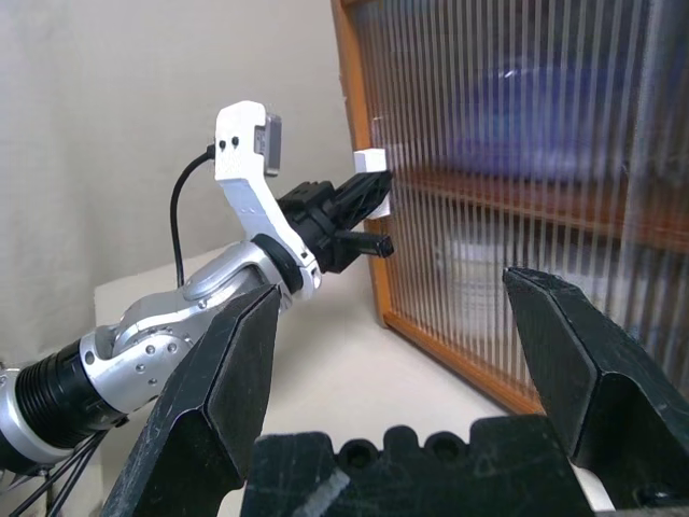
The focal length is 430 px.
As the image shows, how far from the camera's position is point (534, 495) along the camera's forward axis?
0.05 metres

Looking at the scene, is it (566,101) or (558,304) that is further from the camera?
(566,101)

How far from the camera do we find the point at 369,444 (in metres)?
0.06

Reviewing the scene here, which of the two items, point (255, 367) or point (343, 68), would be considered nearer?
point (255, 367)

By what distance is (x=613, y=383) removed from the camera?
0.213 feet

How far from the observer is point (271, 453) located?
61 millimetres

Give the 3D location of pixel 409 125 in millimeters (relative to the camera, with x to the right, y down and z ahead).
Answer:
(49, -93, 294)

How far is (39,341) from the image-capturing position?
0.74m

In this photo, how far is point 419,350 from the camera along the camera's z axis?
411 millimetres

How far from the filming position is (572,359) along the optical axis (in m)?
0.07

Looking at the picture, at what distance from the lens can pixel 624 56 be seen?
0.553 ft

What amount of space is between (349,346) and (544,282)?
0.35m

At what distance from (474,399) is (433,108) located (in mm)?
225

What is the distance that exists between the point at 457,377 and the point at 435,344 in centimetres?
3.6

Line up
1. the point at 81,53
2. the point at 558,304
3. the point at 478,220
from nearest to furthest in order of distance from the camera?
1. the point at 558,304
2. the point at 478,220
3. the point at 81,53

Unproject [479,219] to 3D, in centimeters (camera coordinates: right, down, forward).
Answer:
(9.1, -2.5, 27.1)

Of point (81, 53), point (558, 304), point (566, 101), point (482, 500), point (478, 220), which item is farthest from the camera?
point (81, 53)

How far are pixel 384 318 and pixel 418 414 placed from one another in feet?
0.38

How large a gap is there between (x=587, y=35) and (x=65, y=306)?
842 millimetres

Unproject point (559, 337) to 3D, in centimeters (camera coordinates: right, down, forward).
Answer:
(4.1, 1.5, 7.8)

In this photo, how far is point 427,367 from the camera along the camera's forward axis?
38.3cm

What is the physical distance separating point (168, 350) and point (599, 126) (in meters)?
0.25

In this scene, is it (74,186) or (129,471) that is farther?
(74,186)
